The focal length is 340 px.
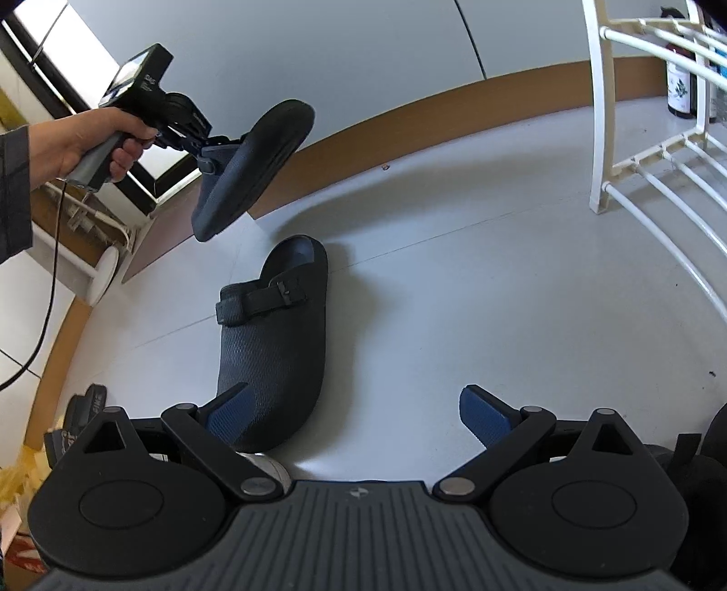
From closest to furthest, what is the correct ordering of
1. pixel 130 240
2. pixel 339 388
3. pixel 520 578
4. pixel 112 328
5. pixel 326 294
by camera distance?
pixel 520 578 < pixel 339 388 < pixel 326 294 < pixel 112 328 < pixel 130 240

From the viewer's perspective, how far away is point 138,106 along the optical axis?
12.19 inches

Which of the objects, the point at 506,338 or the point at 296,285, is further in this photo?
the point at 296,285

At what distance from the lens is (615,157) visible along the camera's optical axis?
324mm

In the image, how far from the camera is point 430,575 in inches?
1.44

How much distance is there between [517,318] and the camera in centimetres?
28.6

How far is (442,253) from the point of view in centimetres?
37.4

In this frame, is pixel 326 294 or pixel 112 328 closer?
pixel 326 294

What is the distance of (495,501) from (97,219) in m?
1.57

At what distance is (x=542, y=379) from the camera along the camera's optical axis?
0.24m

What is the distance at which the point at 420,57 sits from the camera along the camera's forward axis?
0.38 metres

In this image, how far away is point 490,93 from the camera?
41.7 cm

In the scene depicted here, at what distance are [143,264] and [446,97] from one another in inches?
37.18

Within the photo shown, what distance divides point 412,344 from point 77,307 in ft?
4.15

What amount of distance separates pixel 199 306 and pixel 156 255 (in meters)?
0.45

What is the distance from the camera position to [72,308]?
0.91 meters

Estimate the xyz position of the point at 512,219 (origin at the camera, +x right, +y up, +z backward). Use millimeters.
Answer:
(174, 103, -352)

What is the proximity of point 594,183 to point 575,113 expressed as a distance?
0.811 ft

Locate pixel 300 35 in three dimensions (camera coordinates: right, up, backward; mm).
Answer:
(-84, 376, -345)

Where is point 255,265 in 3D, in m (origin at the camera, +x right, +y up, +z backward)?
(-0.177, 0.074, -0.541)

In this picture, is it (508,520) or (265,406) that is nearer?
(508,520)

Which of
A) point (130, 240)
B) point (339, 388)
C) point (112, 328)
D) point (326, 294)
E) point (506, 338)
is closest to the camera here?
point (506, 338)

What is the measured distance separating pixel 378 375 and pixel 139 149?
1.371 feet
